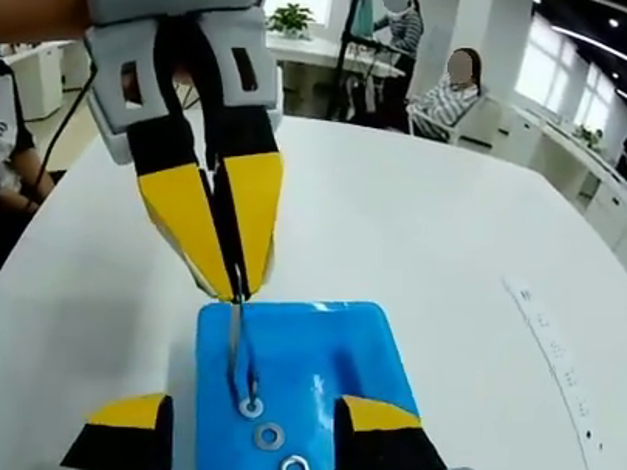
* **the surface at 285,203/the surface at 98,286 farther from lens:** The surface at 285,203
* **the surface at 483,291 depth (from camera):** 34.6 cm
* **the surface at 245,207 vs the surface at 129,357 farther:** The surface at 129,357
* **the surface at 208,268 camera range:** 9.8 cm
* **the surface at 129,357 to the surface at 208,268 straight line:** 15.7 cm
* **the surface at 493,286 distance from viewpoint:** 35.7 cm
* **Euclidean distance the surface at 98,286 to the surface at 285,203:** 23.2 cm
